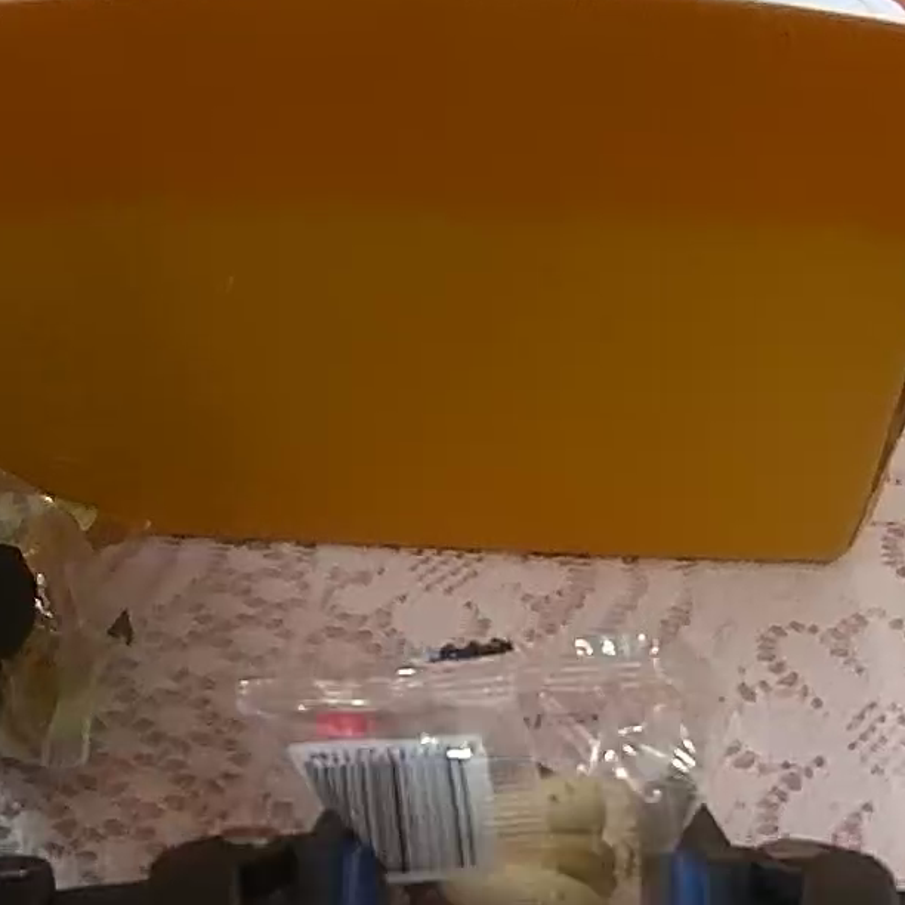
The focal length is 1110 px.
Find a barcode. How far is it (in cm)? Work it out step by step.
Pixel: (413, 802)
Opposite edges: (329, 809), (491, 804)
Span in pixels = √((491 - 329)² + (809 - 804)²) = 162 px
Physical span ≈ 1.7 cm
Depth = focal length · physical span / span in pixels = 1110 · 1.7 / 162 = 11.6 cm
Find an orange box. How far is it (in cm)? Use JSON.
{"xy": [323, 181], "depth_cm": 16.9}
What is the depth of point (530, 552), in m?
0.227
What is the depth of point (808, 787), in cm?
19.0
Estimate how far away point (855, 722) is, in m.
0.201
